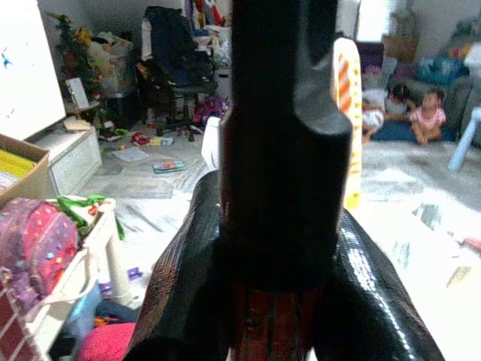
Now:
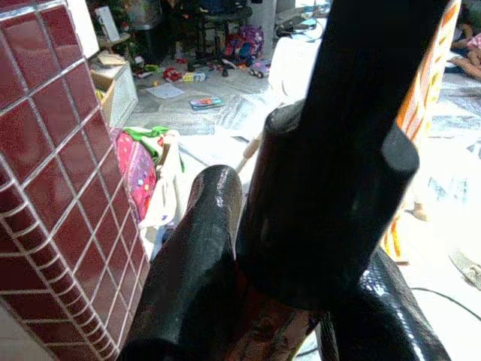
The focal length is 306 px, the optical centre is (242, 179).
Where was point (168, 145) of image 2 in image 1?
[102, 213]
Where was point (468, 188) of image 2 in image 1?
[411, 251]
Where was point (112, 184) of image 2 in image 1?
out of view
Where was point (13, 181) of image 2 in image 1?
out of view
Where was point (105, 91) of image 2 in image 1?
[37, 162]
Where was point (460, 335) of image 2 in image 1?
out of view
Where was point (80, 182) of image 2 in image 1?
out of view
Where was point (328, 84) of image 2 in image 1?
on the gripper
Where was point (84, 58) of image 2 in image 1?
out of view
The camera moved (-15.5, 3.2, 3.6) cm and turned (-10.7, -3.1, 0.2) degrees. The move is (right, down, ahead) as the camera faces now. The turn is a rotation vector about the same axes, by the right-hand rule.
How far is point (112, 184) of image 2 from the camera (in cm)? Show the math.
In image 1: out of view, so can't triangulate
Depth: about 37.1 cm
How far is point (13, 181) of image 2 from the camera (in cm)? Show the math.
In image 1: out of view, so can't triangulate
Depth: about 20.7 cm
